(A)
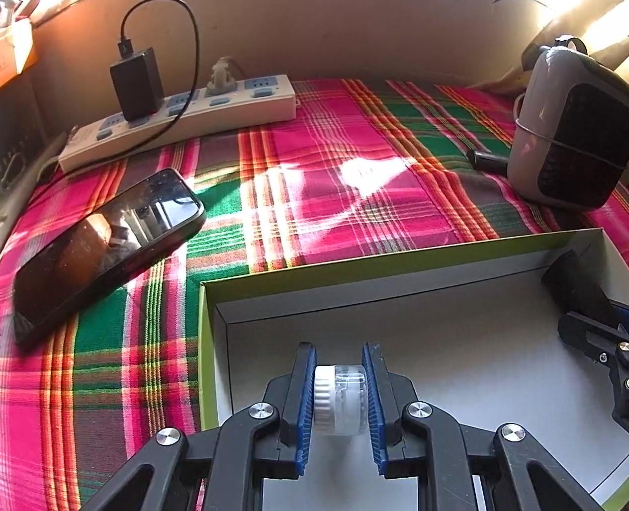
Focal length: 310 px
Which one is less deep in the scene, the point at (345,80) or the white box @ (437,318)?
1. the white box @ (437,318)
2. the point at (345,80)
1.
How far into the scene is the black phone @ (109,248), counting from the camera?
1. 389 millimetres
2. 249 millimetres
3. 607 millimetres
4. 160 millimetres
4.
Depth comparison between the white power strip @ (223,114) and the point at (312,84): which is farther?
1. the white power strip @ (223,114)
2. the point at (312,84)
2.
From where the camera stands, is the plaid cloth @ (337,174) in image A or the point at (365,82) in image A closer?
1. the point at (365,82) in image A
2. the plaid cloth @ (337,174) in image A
2.
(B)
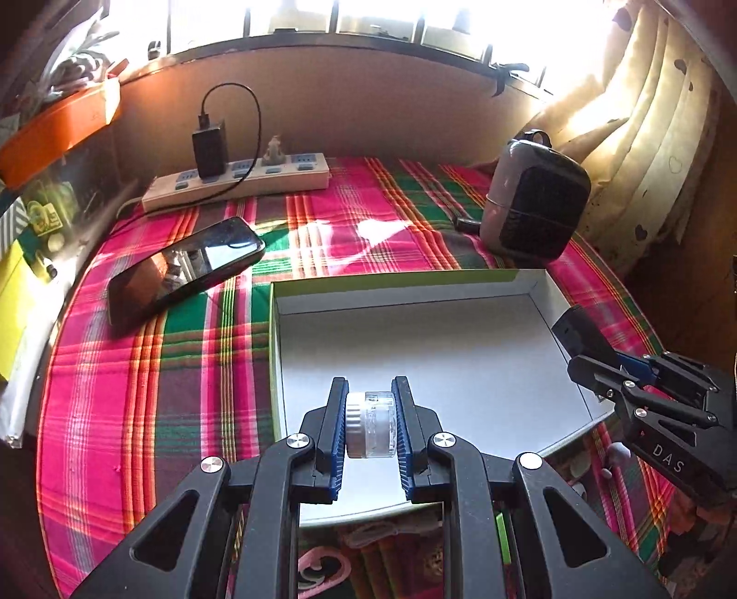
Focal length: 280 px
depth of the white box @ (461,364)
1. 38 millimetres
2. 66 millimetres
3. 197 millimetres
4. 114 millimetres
3.
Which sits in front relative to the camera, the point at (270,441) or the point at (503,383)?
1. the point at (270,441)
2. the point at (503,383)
1.
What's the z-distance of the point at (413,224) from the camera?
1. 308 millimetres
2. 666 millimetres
1.
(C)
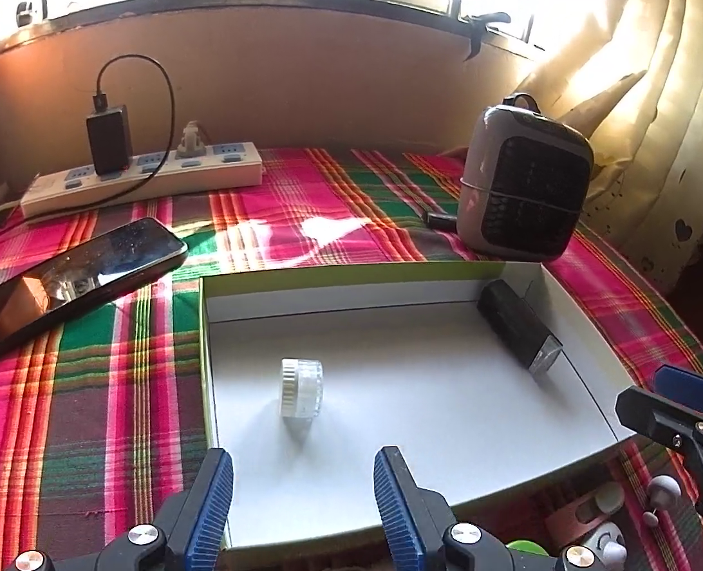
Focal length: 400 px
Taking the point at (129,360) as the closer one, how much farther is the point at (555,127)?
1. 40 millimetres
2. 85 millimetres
2.
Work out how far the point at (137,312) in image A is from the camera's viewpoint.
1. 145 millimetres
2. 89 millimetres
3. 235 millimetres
1.
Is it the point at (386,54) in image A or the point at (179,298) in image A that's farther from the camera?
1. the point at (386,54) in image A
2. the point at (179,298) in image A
1.
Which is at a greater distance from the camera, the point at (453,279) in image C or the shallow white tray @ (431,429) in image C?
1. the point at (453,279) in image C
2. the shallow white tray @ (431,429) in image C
1.
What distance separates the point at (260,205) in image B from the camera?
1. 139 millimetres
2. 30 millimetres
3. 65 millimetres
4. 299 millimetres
4.
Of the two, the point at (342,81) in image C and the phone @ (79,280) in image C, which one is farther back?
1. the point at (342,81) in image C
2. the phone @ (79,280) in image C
1.
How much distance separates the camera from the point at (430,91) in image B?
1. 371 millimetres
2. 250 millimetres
1.
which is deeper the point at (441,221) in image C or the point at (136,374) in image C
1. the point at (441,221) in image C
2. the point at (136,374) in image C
1.
